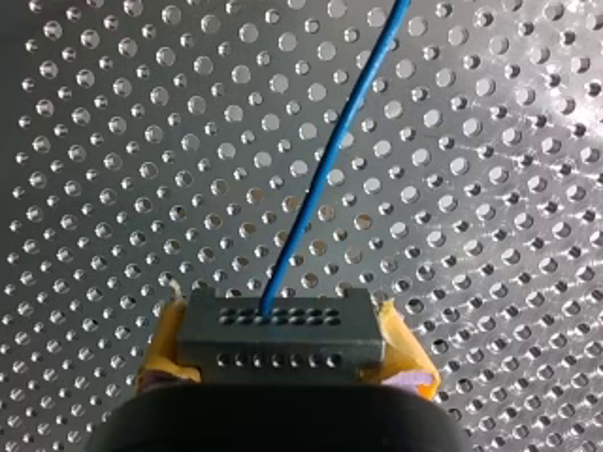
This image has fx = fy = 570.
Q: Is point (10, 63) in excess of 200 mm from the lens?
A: yes
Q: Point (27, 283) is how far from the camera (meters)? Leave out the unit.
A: 0.328
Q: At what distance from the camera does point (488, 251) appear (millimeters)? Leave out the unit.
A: 310
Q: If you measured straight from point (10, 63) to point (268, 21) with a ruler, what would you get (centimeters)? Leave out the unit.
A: 13.8
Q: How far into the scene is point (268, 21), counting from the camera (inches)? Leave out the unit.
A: 11.2
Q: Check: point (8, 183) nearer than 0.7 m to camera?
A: yes
